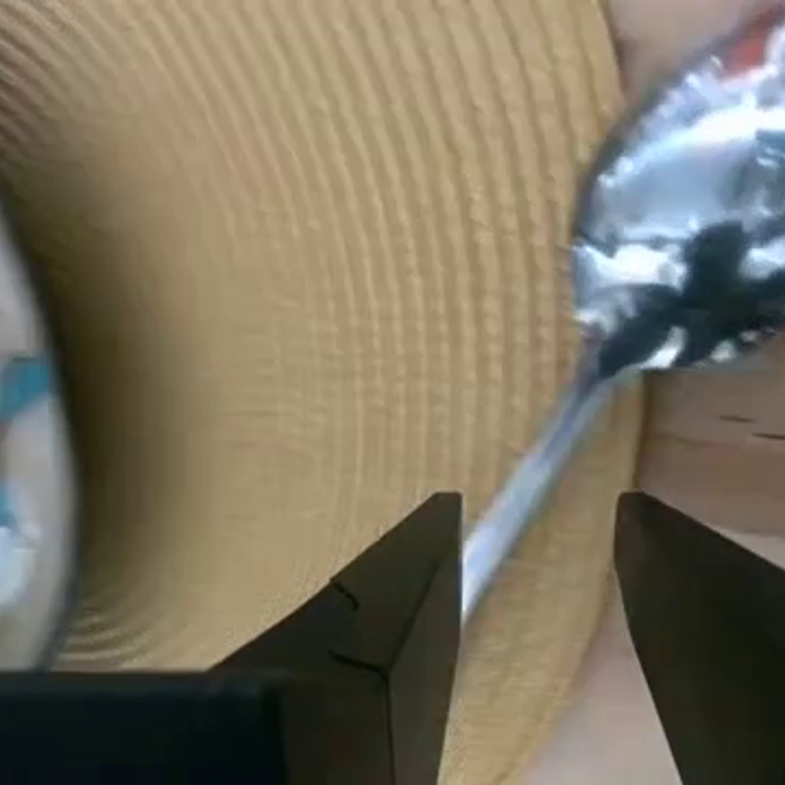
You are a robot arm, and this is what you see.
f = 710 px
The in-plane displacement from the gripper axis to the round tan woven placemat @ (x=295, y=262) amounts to 0.047 meters left and 0.031 meters up.
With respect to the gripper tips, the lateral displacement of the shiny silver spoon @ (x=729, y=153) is 0.025 meters right.
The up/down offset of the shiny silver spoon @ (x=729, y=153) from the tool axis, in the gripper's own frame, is 0.054 meters up.
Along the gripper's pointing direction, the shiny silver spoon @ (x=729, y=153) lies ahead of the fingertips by 0.006 meters.
